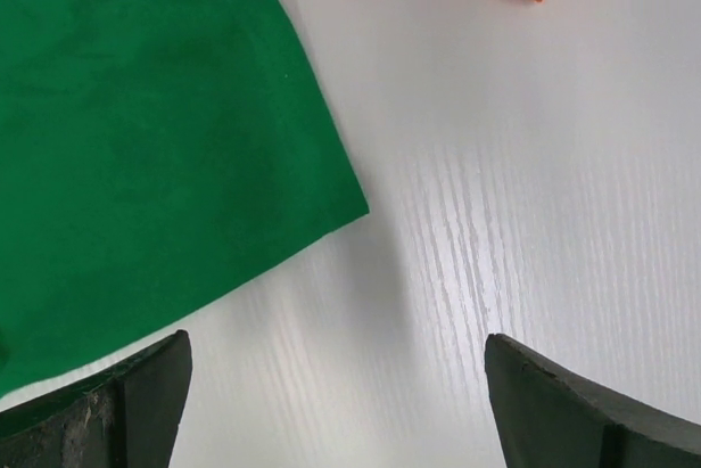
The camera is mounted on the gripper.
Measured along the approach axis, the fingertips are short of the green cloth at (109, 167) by 9.2 centimeters.
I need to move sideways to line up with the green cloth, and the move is 9.9 centimeters to the left.
